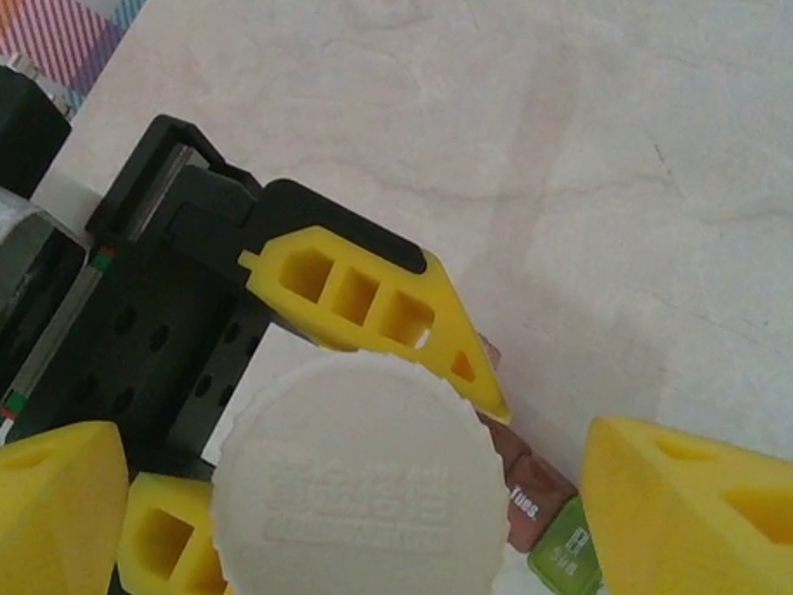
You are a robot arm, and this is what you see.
(1) Is the gripper more to the left than the green end box at x=568, y=552 is?
[A] No [B] Yes
Solution: B
(2) Looking at this wrist-camera photo, should the end effector go up or down to be pointed right at the green end box at x=568, y=552?
[A] down [B] up
Solution: A
